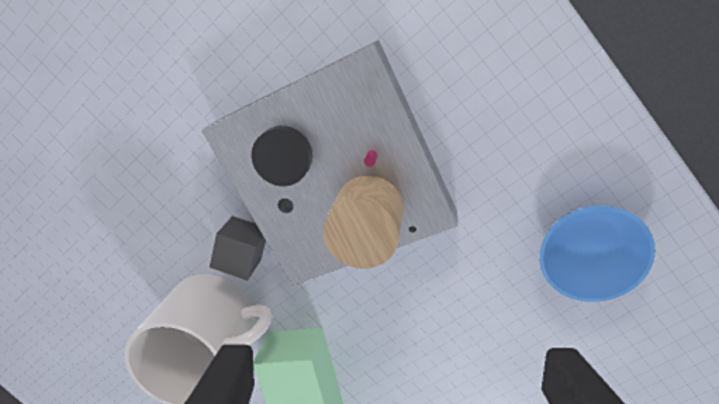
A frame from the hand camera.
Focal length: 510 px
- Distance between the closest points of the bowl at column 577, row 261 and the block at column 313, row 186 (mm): 64
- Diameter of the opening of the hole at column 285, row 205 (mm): 13
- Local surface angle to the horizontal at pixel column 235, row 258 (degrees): 0
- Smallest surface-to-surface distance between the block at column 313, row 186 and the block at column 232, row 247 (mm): 7
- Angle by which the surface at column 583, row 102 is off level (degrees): 0
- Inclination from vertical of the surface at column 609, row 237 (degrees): 89
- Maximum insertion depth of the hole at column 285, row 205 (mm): 12
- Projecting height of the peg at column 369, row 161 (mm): 13
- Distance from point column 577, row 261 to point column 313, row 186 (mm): 218
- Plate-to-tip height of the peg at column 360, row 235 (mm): 47
